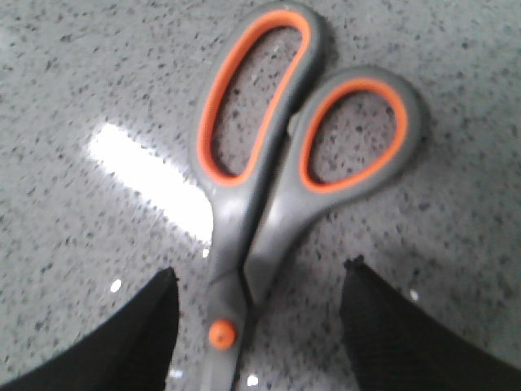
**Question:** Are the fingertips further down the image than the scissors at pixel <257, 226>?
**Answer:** yes

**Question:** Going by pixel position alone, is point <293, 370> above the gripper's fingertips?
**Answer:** no

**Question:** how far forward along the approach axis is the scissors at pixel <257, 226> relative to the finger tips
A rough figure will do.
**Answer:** 0.03 meters

